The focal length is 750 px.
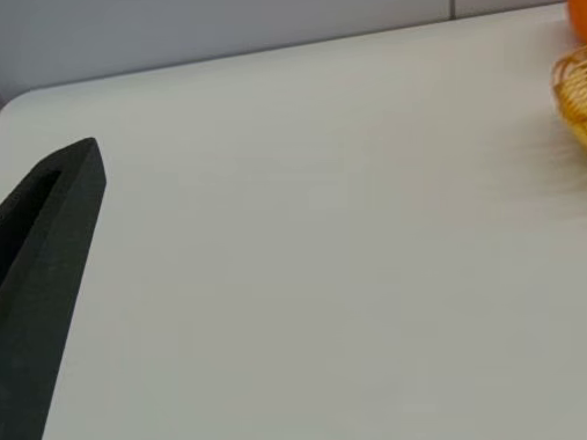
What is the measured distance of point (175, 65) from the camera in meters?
0.651

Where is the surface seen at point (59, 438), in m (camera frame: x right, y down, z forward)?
(-0.128, 0.120, 0.423)

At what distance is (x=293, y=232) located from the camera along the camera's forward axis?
49.7cm

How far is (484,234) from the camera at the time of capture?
1.536 feet

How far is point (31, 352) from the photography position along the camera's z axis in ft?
0.296

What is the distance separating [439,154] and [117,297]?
238 mm

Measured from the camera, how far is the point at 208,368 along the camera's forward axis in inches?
17.16

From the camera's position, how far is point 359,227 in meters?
0.489

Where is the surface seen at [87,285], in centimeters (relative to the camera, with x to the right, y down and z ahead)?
(-13.3, 4.2, 49.6)

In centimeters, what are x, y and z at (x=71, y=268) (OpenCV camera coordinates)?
(-3.1, 0.7, 10.5)

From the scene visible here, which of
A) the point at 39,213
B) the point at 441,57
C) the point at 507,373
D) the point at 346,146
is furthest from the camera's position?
the point at 441,57

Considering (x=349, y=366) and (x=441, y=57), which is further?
(x=441, y=57)

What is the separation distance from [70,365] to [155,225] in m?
0.113

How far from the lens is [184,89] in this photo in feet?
2.044

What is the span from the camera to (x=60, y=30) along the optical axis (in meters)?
0.622

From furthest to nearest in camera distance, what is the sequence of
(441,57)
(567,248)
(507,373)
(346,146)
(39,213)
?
(441,57) → (346,146) → (567,248) → (507,373) → (39,213)

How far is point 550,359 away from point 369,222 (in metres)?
0.146

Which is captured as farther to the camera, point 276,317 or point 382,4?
point 382,4

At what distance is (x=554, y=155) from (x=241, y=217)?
219 millimetres

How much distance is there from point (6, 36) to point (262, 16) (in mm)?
211

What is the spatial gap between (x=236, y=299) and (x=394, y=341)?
103 mm

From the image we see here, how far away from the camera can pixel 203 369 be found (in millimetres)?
437

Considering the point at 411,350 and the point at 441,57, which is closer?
the point at 411,350
